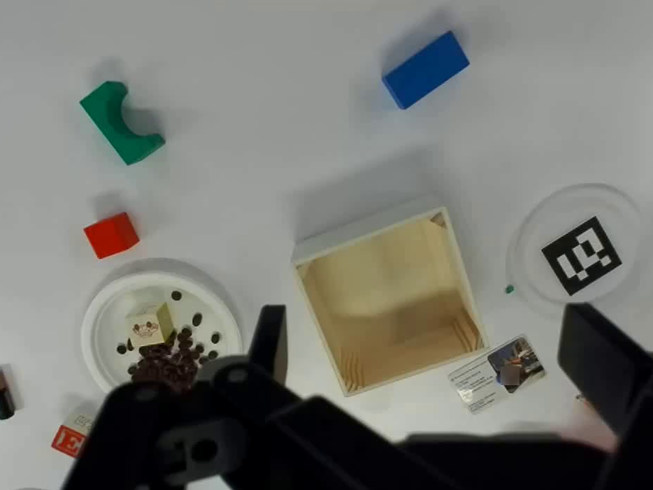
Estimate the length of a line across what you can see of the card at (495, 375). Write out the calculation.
Actual size ≈ 8.4 cm
Edges: (460, 395), (536, 354)
Size in pixels = sqrt((536 - 460)^2 + (395 - 354)^2) = 86 px
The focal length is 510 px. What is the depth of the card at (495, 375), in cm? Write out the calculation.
Distance = focal length * actual size / size in pixels = 510 * 8.4 / 86 = 49.8 cm
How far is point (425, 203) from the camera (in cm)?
43.4
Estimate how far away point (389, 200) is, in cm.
45.9
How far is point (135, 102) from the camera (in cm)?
43.5
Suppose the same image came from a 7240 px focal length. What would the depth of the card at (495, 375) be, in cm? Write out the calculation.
Distance = focal length * actual size / size in pixels = 7240 * 8.4 / 86 = 707.2 cm
